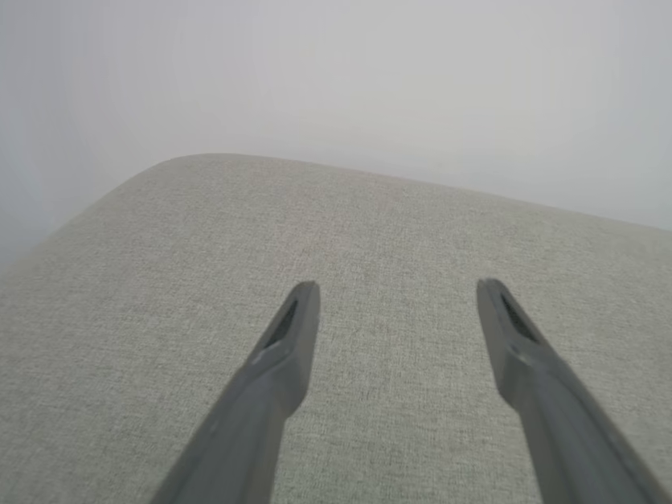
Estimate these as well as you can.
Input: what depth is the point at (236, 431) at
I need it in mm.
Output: 68 mm
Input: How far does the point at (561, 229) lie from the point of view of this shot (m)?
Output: 0.359 m
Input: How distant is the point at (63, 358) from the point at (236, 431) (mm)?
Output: 215 mm
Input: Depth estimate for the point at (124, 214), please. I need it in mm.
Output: 359 mm
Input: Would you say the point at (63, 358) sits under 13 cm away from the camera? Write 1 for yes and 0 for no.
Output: 0
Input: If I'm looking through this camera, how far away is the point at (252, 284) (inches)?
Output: 11.2 in
